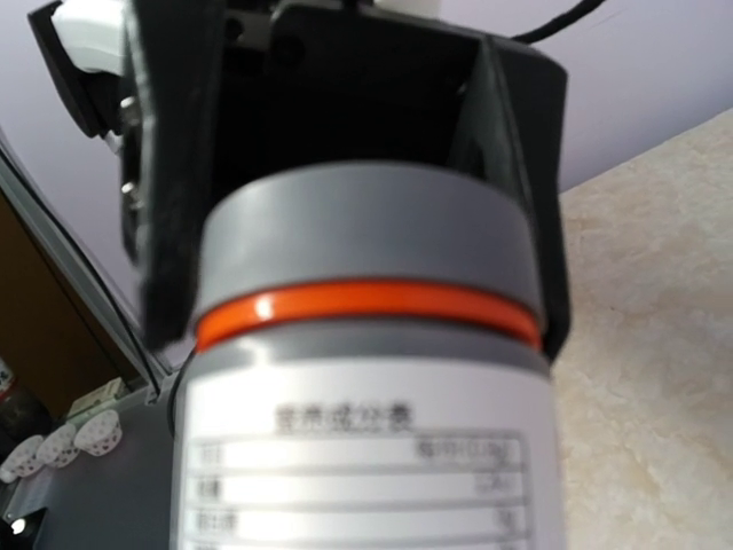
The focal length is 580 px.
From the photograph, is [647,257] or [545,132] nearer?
[545,132]

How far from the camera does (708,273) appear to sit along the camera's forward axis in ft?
1.623

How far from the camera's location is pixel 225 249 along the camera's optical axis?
6.8 centimetres

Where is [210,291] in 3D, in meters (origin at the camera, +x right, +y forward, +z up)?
(-0.018, 0.068, -0.002)

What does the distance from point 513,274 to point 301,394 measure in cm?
2.8

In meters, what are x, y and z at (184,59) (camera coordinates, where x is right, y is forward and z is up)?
(-0.031, 0.098, 0.038)

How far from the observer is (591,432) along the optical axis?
42.1 cm

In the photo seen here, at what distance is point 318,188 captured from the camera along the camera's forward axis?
6.4 centimetres

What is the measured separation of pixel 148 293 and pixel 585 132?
0.791 m

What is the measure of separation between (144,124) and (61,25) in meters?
0.382

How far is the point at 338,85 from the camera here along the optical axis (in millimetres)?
135

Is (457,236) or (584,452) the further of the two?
(584,452)

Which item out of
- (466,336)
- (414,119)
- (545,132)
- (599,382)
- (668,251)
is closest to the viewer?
(466,336)

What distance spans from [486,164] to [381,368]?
2.91 inches

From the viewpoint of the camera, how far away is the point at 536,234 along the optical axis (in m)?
0.095

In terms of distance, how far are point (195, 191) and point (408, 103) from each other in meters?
0.072

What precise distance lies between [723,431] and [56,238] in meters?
0.758

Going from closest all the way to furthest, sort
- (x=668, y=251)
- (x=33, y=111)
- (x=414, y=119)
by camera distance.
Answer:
1. (x=414, y=119)
2. (x=668, y=251)
3. (x=33, y=111)

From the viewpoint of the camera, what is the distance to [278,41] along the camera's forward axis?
128 millimetres

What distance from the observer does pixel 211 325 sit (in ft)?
0.221

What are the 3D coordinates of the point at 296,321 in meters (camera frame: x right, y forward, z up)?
(-0.007, 0.060, -0.005)

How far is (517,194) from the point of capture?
100 mm

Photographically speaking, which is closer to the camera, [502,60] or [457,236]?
[457,236]
